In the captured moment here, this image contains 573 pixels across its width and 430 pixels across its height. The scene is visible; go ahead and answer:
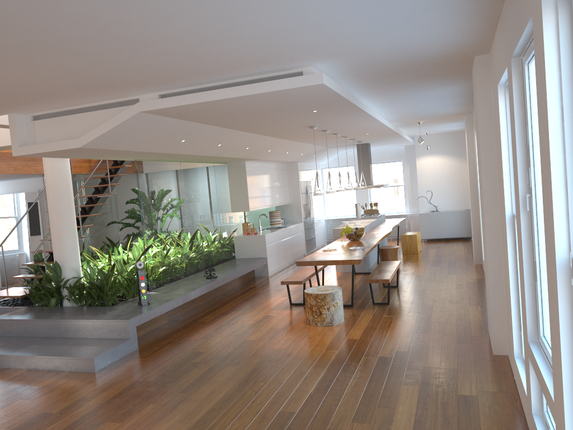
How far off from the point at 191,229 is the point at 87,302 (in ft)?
7.38

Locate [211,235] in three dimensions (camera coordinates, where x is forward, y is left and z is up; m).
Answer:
(8.98, 1.35, -0.38)

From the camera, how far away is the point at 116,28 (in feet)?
9.51

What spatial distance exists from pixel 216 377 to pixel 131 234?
22.2 feet

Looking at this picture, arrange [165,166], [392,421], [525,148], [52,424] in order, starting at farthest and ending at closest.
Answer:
[165,166] > [52,424] > [392,421] > [525,148]

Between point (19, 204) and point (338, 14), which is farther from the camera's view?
point (19, 204)

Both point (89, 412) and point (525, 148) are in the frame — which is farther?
point (89, 412)

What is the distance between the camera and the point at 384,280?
6.50m

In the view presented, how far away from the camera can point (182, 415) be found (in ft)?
12.7

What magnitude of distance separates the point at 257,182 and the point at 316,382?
20.6 feet

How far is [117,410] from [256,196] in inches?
250

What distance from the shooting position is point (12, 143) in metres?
5.23

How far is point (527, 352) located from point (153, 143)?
174 inches

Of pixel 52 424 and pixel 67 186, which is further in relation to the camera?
pixel 67 186

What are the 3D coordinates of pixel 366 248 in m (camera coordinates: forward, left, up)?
(7.27, -1.17, -0.49)

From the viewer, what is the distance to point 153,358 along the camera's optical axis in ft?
17.4

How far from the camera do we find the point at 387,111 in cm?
751

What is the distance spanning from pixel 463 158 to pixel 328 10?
10586 mm

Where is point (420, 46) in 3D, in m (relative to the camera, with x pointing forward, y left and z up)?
(3.91, -1.06, 1.32)

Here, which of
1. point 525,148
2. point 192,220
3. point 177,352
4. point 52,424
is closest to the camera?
point 525,148

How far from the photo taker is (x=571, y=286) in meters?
1.91

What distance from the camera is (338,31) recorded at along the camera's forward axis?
3331mm

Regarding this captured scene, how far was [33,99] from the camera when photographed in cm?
462
